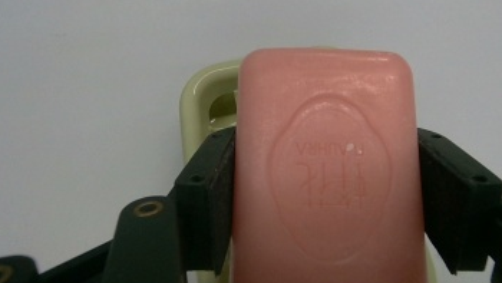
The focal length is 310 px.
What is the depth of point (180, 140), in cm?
16.3
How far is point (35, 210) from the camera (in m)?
0.148
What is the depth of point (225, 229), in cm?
7.8
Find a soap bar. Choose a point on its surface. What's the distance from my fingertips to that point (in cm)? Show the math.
Where the fingertips would meet: pixel (316, 153), depth ≈ 11.4 cm
Soap bar: pixel (329, 239), depth ≈ 7.6 cm
Forward = object depth − fingertip depth = 7.6 − 11.4 = -3.8 cm
Right of the fingertips ≈ 0.0 cm
Down from the fingertips ≈ 1.9 cm
Straight-line distance = √(forward² + right² + down²) = √((-3.8)² + 0.0² + 1.9²) = 4.2 cm
